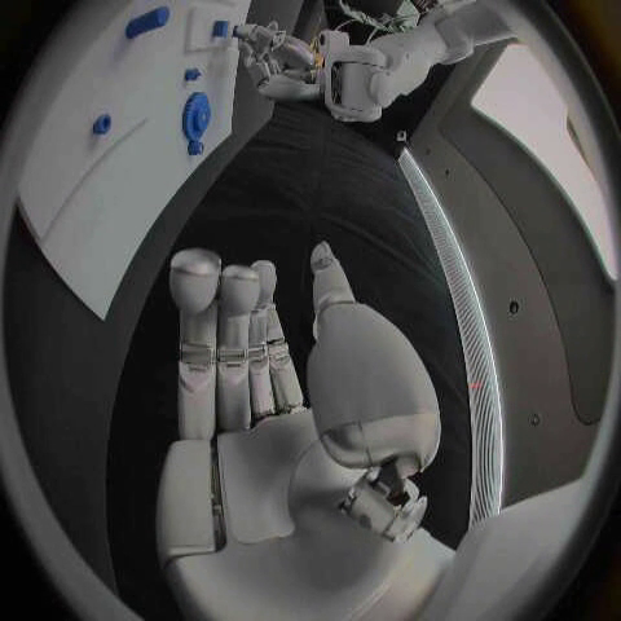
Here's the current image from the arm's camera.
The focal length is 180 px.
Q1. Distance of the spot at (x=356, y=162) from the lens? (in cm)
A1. 137.5 cm

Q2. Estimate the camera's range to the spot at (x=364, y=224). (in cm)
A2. 107.5 cm

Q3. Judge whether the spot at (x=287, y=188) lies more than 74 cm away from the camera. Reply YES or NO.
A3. YES

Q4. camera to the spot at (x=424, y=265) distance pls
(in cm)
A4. 119.7 cm

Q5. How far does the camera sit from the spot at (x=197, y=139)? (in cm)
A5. 18.4 cm

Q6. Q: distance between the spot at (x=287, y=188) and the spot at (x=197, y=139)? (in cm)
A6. 86.8 cm

